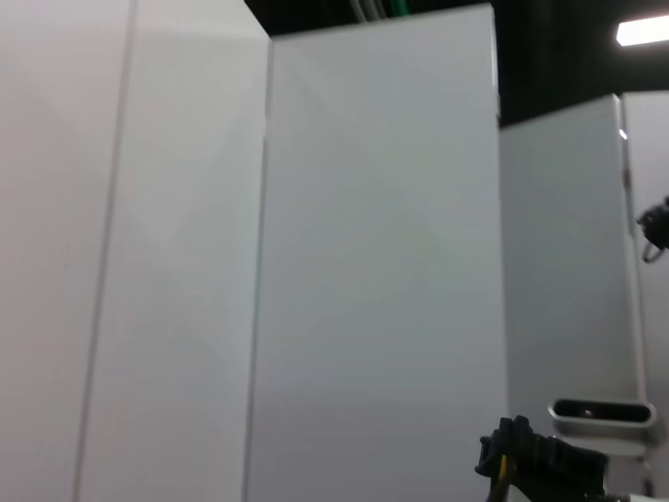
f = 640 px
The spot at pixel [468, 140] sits 104.2 cm from the camera.
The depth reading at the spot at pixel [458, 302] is 98.3 cm.
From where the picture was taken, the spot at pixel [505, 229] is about 167.8 cm away.
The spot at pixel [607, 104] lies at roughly 154.6 cm from the camera.
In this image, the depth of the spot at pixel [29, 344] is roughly 59.5 cm.
